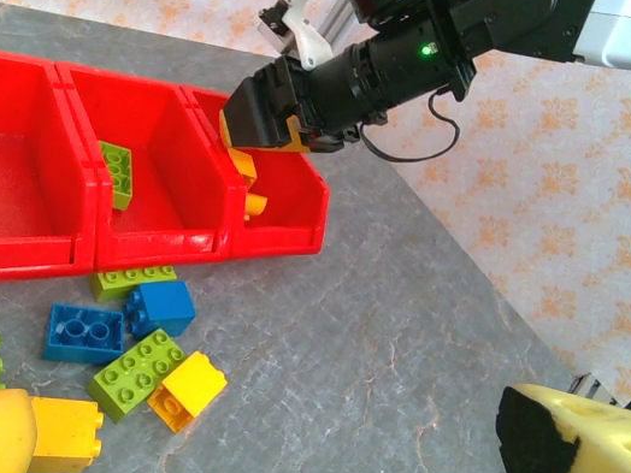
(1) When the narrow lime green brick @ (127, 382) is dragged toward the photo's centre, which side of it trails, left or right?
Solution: left
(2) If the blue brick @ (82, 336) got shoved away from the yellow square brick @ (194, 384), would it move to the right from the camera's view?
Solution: no
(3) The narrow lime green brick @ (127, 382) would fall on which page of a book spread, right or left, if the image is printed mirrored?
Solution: right
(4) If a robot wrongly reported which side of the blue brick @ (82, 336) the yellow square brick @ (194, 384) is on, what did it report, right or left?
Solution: left
